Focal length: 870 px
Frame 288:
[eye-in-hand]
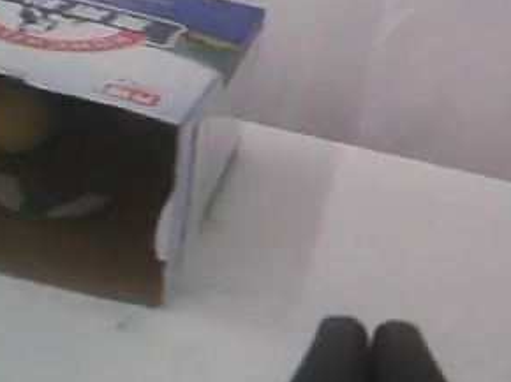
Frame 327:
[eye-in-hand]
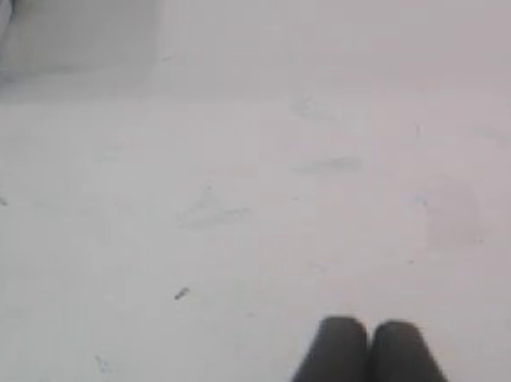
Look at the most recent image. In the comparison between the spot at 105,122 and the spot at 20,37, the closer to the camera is the spot at 105,122.
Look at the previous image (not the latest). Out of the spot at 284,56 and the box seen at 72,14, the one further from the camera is the spot at 284,56.
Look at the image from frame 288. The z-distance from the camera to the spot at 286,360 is fifty-four centimetres.
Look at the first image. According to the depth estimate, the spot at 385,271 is sixty-three centimetres from the camera.
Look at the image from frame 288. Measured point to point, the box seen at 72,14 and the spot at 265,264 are twenty-one centimetres apart.
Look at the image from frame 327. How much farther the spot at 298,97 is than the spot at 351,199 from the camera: seven centimetres.
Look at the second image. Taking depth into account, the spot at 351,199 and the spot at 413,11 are twenty centimetres apart.
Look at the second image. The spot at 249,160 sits forty-two centimetres from the camera.
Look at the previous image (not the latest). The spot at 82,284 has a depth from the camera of fifty-eight centimetres.
